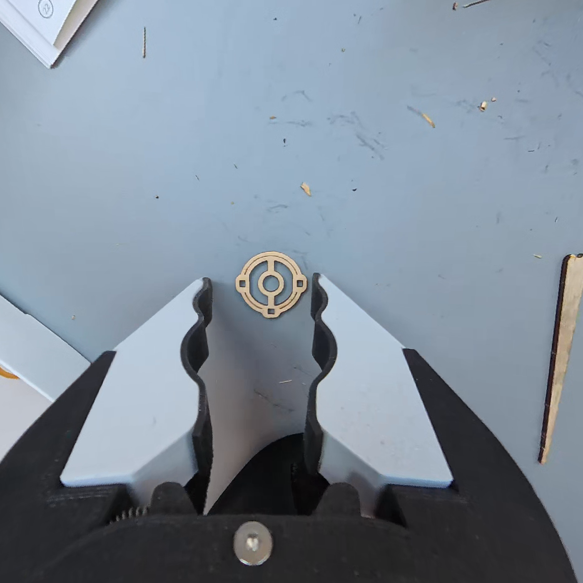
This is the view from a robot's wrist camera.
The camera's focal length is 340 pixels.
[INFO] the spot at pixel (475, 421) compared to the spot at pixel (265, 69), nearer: The spot at pixel (475, 421).
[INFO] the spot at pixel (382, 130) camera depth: 14.7 cm.
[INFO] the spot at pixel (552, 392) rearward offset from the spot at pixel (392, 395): 8.9 cm.
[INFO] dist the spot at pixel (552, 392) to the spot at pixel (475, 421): 12.8 cm.
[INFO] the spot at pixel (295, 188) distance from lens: 14.9 cm.
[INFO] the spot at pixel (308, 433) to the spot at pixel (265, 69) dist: 13.7 cm.
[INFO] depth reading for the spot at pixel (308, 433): 7.9 cm.
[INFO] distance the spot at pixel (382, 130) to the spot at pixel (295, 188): 4.2 cm.
